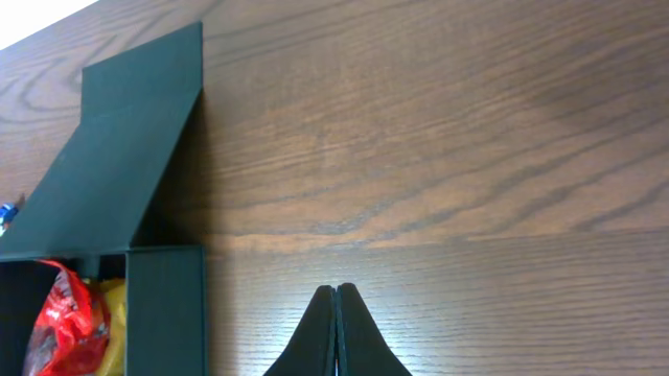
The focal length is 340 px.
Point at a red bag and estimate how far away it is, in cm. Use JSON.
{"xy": [70, 330], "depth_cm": 29.4}
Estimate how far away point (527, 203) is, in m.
0.228
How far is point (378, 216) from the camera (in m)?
0.267
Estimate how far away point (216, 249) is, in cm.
32.4
